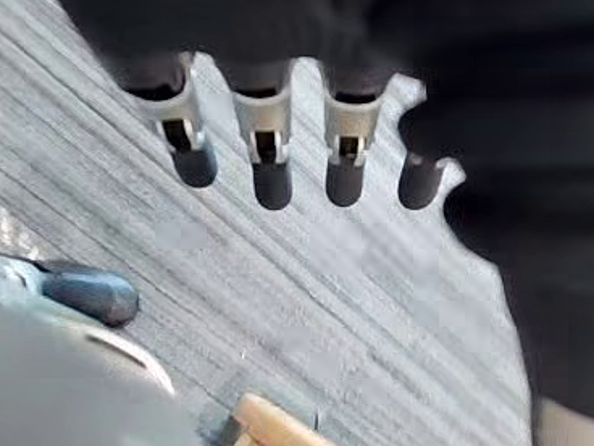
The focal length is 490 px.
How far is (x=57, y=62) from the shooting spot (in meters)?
0.578

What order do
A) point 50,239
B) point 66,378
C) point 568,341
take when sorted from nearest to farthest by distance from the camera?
point 568,341, point 66,378, point 50,239

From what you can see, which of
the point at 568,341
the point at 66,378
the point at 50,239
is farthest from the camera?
the point at 50,239

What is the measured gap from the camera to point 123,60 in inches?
4.22

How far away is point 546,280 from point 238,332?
561mm

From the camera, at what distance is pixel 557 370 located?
6.6 centimetres

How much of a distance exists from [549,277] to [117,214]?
1.856 ft

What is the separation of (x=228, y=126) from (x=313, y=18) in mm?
563

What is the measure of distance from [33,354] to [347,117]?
112 millimetres

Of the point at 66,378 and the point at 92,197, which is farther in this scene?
the point at 92,197

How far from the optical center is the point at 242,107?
15.3cm

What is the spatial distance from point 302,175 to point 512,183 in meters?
0.595

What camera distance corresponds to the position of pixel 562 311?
0.201 ft

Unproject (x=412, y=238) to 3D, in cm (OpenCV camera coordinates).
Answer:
(16.5, 2.3, 68.6)

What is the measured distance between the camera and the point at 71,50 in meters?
0.584

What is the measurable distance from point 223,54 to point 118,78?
4.2 centimetres

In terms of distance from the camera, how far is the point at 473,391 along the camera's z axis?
0.682m

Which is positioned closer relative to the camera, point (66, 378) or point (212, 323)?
point (66, 378)

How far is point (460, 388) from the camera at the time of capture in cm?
67.6

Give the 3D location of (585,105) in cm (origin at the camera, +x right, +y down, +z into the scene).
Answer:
(2.9, -1.2, 4.9)

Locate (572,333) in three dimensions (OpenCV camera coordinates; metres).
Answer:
(0.037, 0.015, 0.062)

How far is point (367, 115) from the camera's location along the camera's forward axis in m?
0.154
